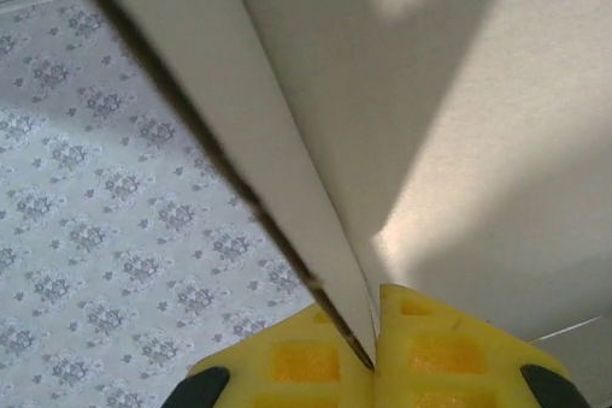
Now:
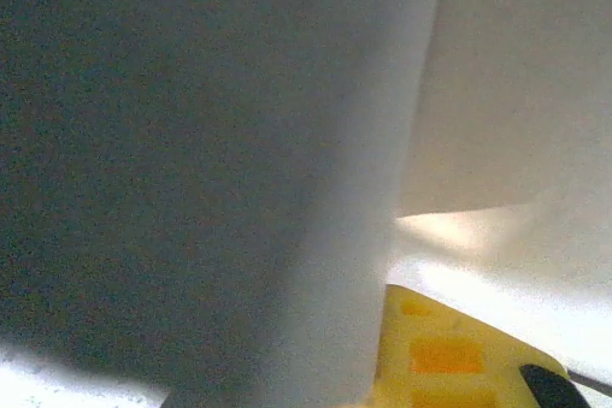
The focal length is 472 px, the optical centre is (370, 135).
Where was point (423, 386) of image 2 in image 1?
on the gripper
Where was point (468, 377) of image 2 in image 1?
on the gripper
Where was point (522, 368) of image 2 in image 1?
on the gripper
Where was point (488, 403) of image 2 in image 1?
on the gripper
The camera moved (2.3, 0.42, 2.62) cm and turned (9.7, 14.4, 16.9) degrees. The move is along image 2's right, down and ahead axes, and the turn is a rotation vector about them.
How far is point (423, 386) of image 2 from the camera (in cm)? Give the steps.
Match in image 1: it moves with the camera, so can't triangulate
Estimated depth ≈ 5.9 cm
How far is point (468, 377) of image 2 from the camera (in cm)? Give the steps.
Match in image 1: it moves with the camera, so can't triangulate
Estimated depth ≈ 6.1 cm
